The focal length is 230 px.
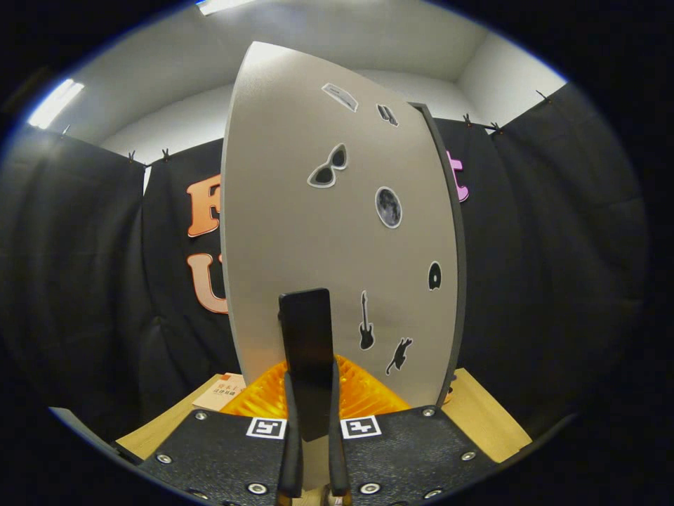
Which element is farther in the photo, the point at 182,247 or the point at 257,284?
the point at 182,247

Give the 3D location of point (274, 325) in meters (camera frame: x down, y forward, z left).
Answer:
(0.056, 0.143, 0.041)

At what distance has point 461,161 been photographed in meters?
0.86

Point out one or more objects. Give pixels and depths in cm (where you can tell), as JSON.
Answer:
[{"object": "flat black handle", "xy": [305, 331], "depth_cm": 13.4}, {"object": "small printed card", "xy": [219, 393], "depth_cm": 50.0}, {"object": "grey shoe cabinet door", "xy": [342, 231]}]

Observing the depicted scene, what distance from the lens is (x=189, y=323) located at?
0.82 m

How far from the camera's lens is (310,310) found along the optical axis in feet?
0.46

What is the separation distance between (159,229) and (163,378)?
85.2 centimetres

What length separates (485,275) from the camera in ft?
2.65

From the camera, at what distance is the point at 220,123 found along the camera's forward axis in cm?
98.5

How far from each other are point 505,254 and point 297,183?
38.86 inches

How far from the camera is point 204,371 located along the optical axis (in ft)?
2.65

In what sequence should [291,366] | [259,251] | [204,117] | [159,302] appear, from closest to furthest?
[291,366] < [259,251] < [159,302] < [204,117]

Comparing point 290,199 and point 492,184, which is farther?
point 492,184

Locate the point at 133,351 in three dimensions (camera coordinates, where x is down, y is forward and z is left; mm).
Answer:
(513, 638, 914)

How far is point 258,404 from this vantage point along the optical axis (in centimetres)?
8.0

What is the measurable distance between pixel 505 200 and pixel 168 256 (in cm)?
156.6

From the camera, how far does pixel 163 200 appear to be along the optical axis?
90.6 cm

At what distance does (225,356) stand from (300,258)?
3.038 feet
